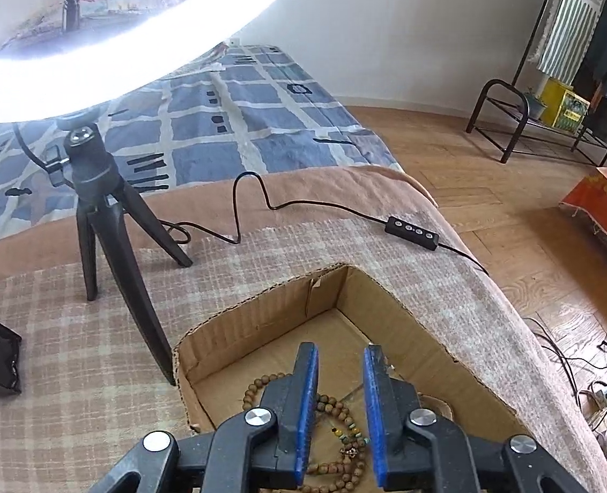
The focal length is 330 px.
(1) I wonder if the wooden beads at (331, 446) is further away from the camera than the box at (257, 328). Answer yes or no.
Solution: no
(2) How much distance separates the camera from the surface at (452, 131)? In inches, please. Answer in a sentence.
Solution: The range from the camera to the surface at (452, 131) is 63.3 inches.
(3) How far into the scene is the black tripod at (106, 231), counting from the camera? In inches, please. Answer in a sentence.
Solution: The scene depth at the black tripod at (106, 231) is 7.4 inches.
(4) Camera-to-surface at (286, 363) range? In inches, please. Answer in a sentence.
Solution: The camera sees the surface at (286, 363) at a depth of 10.3 inches.
